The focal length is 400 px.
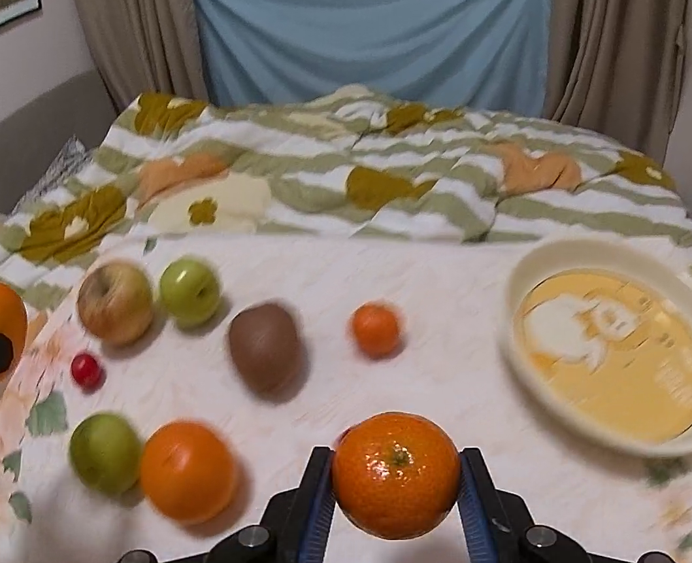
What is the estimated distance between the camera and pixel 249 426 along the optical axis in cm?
24.1

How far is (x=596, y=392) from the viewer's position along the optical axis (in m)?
0.22

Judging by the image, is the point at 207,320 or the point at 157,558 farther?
the point at 207,320

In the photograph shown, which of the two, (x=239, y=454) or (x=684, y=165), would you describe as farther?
(x=684, y=165)

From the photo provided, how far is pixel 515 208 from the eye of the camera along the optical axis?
2.447 ft

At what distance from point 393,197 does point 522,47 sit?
1006mm

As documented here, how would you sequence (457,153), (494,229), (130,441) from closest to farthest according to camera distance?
(130,441) → (494,229) → (457,153)

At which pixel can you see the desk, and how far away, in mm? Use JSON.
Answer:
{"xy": [426, 384], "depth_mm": 248}

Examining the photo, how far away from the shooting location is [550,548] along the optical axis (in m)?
0.06

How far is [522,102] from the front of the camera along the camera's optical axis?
1.33 m

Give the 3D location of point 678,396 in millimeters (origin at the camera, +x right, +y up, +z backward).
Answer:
(230, -69, -200)

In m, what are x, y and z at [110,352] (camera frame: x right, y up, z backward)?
(-0.213, -0.052, -0.312)

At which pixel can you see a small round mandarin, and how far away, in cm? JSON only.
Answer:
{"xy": [396, 473], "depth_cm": 9.0}

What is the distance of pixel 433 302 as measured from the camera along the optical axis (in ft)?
0.99

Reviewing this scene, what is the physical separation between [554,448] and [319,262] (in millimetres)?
242

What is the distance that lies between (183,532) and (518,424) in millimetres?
216

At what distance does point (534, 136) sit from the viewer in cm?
98.8

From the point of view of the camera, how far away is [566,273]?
30.0 centimetres

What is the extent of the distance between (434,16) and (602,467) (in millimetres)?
1493
